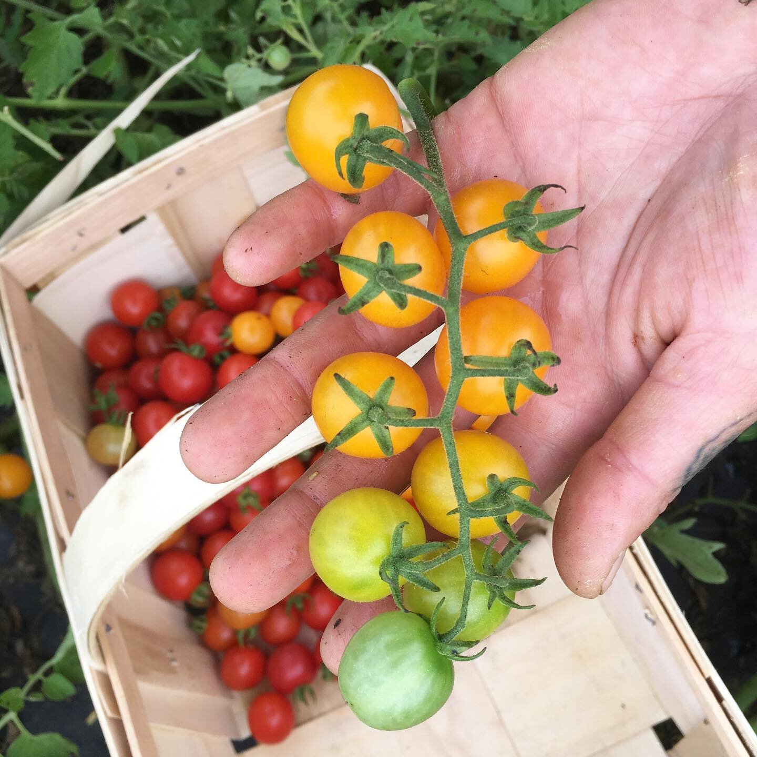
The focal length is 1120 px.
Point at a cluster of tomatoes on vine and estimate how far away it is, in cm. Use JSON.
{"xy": [400, 402], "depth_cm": 28.0}
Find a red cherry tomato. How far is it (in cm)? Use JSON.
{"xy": [249, 492], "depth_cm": 40.9}
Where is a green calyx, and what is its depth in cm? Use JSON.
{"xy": [515, 369], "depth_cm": 26.0}
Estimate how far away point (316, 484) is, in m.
0.307
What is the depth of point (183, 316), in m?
0.430
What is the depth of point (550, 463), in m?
0.309
